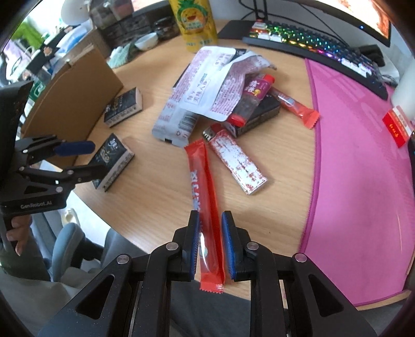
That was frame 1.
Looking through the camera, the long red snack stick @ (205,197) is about 12 centimeters away.
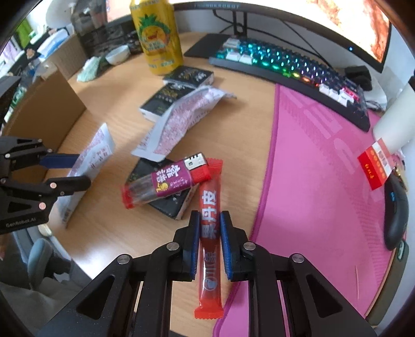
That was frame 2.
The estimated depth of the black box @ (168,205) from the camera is 13 centimeters.
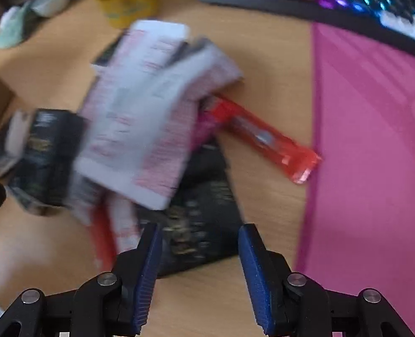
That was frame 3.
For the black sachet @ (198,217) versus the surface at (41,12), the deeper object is the surface at (41,12).
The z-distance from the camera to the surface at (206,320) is 12 centimeters.
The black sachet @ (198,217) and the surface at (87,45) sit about 21 centimeters from each other.
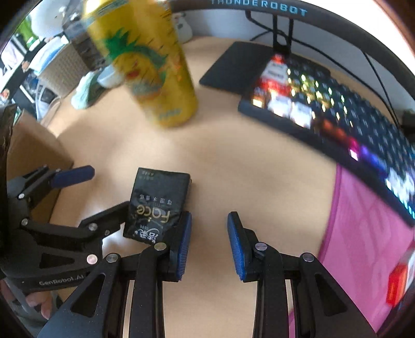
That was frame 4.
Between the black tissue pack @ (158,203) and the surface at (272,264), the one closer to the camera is the surface at (272,264).
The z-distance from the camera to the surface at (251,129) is 14 centimeters.
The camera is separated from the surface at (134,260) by 7 centimeters.
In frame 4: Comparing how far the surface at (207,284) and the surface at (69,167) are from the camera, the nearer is the surface at (207,284).
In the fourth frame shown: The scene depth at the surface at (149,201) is 12 centimeters.
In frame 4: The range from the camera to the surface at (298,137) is 13 centimeters.
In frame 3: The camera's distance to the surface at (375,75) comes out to 16 centimeters.
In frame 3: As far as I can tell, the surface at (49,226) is 16 centimeters from the camera.
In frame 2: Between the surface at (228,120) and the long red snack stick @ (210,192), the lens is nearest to the long red snack stick @ (210,192).
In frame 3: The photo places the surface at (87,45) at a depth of 22 centimeters.
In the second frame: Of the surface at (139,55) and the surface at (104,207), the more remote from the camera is the surface at (139,55).
